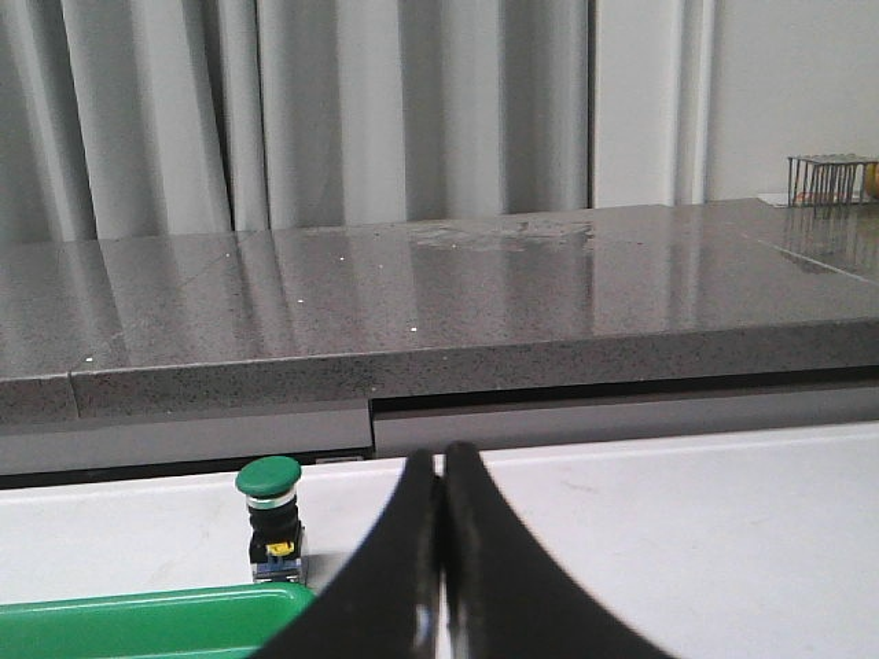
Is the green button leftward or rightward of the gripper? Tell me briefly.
Measured against the claw, the green button lies left.
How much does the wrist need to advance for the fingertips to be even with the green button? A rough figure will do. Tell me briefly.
To be level with the green button, the gripper must still advance 24 cm.
